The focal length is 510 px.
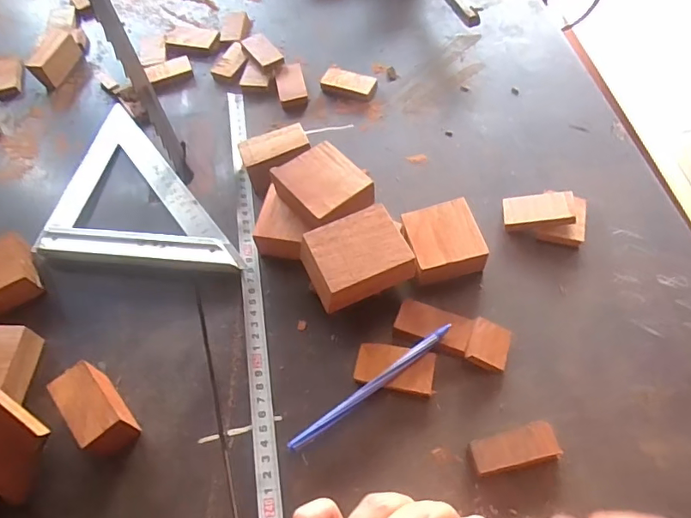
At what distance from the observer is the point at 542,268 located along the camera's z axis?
40.3cm

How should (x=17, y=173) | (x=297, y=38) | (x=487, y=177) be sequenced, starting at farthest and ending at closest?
(x=297, y=38), (x=17, y=173), (x=487, y=177)

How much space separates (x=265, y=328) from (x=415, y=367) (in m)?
0.118

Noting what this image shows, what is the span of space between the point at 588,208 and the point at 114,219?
0.410m

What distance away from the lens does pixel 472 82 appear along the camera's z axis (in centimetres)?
52.1

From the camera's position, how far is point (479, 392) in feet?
1.160

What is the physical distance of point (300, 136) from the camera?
18.21 inches

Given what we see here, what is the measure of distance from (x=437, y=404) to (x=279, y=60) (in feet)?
1.266

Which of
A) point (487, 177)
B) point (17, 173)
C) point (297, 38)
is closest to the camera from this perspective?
point (487, 177)

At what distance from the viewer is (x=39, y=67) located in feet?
1.772

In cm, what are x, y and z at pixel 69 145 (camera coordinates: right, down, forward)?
(-28.7, -11.8, 52.8)

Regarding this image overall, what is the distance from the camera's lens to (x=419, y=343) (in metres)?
0.360

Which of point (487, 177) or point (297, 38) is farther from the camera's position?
point (297, 38)

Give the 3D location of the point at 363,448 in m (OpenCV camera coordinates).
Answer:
(0.012, 0.127, 0.339)

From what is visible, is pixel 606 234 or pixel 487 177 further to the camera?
pixel 487 177

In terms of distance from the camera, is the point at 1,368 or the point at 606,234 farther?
the point at 606,234

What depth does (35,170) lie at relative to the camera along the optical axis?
0.506m

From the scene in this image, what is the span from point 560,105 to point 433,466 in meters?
0.363

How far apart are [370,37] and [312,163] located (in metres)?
0.253

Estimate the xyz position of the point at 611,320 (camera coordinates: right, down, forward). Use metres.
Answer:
(0.197, 0.045, 0.374)

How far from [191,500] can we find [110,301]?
174 millimetres

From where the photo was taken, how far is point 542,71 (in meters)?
0.522

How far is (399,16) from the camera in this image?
1.961 ft
